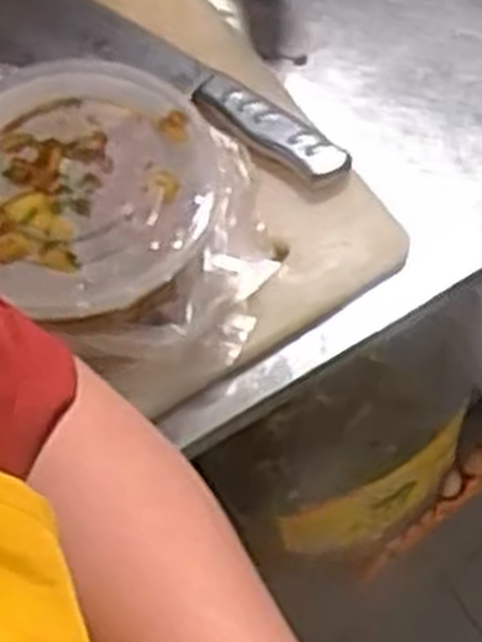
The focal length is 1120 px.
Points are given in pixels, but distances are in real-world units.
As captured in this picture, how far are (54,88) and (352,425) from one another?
0.66m

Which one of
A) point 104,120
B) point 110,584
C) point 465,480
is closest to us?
point 110,584

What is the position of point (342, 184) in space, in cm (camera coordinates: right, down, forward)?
(6.2, -8.2, 69.1)

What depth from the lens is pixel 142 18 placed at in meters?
0.77

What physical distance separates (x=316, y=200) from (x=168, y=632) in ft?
1.30

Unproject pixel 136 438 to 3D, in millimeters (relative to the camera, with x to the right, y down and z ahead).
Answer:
(-37, 43, 404)

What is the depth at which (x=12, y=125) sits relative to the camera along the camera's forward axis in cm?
66.1

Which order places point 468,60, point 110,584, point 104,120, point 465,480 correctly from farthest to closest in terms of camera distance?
point 465,480, point 468,60, point 104,120, point 110,584

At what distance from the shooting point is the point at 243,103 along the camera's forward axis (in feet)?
2.33

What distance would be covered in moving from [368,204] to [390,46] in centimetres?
14.4

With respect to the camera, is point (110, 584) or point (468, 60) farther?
point (468, 60)

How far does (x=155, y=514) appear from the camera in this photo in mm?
372

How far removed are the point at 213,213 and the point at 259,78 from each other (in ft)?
0.48

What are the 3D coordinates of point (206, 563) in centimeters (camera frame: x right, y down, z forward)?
(-1.1, 7.9, 36.2)

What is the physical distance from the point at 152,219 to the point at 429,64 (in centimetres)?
24.5

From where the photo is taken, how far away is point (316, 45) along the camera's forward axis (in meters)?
0.77

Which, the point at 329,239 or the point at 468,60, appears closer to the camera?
the point at 329,239

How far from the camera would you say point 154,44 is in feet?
2.49

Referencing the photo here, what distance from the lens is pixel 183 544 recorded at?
36.4 centimetres

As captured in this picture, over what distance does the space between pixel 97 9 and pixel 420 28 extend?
8.53 inches

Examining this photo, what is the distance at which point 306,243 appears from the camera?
0.68m

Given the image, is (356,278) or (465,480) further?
(465,480)

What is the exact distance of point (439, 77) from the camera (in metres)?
0.76
